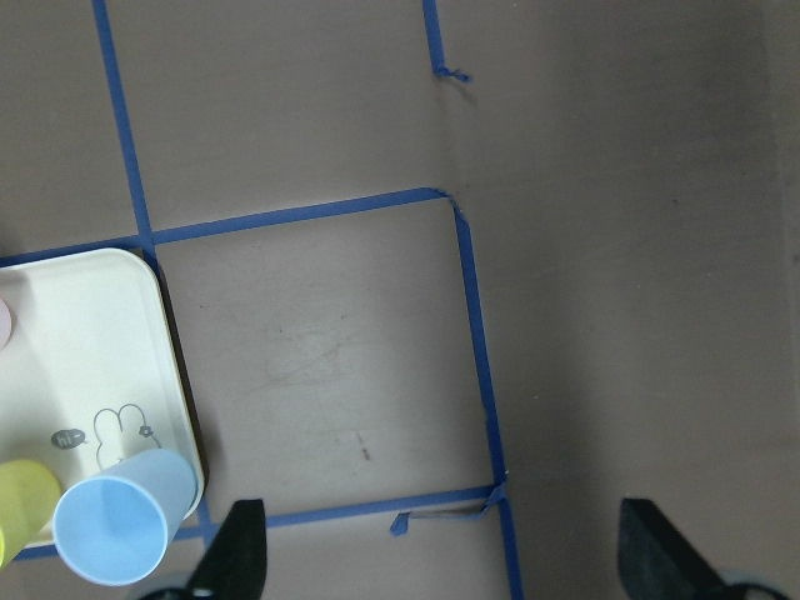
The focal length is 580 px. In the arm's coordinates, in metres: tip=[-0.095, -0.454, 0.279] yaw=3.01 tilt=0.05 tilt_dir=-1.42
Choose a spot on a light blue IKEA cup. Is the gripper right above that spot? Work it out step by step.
Light blue IKEA cup: at (118, 519)
Where the gripper would land: (427, 351)
Error right in the image ≈ -0.236 m
Error up in the image ≈ -0.118 m
Image right, in the arm's axes = (cos(yaw), sin(yaw)) = (cos(3.01), sin(3.01)) = (-0.991, 0.131)
Image up, in the arm's axes = (-sin(yaw), cos(yaw)) = (-0.131, -0.991)
Move = error right × image right + error up × image up = -0.236 × (-0.991, 0.131) + (-0.118) × (-0.131, -0.991) = (0.249, 0.086) m
Goal = tip + move = (-0.095, -0.454) + (0.249, 0.086) = (0.154, -0.368) m
Length of the move = √(0.249² + 0.086²) = 0.263 m
Lined up (within 0.02 m)? 0.263 ≥ 0.02, so no
